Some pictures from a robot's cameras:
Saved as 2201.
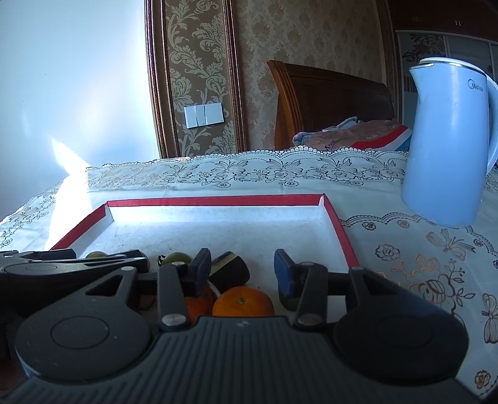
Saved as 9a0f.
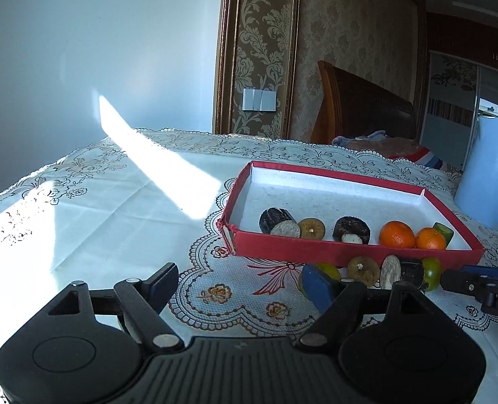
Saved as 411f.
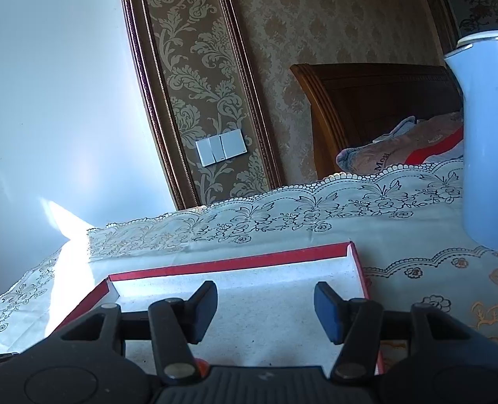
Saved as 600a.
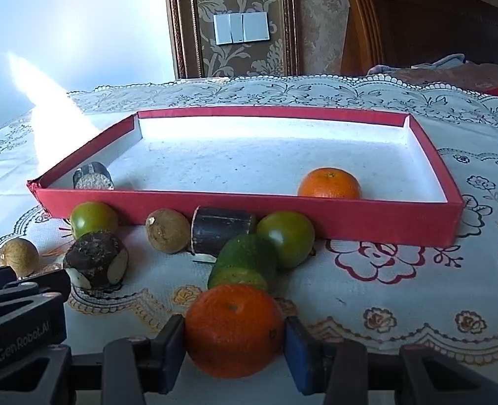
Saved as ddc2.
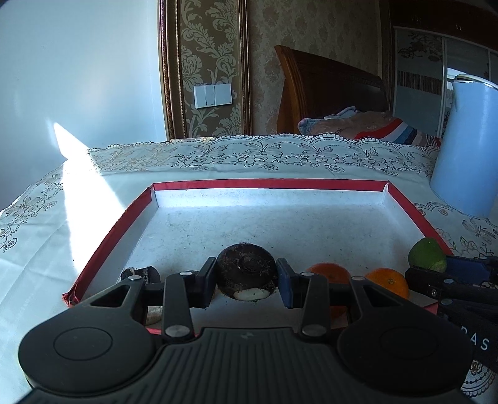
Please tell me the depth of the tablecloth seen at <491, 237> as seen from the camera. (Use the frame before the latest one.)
8.7 inches
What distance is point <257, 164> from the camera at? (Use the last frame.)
16.2 inches
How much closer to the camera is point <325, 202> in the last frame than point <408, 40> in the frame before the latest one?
37.5 inches
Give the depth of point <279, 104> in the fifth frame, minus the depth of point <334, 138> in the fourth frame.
30.7 inches
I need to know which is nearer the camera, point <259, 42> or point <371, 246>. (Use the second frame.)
point <371, 246>
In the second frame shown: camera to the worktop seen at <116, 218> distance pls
10.1 inches
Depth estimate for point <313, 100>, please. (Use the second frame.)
48.4 inches
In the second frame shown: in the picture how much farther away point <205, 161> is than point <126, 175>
3.4 inches
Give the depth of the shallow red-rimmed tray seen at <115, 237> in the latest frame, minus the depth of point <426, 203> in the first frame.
-1.9 inches
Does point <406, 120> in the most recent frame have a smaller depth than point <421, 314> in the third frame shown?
no
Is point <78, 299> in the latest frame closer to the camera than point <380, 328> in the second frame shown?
no
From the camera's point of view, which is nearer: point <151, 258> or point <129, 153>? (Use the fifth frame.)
point <151, 258>
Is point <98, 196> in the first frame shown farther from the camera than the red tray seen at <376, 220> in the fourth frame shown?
yes
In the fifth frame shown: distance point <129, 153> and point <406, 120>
141.9 inches
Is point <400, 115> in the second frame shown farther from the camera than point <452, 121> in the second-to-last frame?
yes
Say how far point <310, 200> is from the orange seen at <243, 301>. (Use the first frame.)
6.6 inches
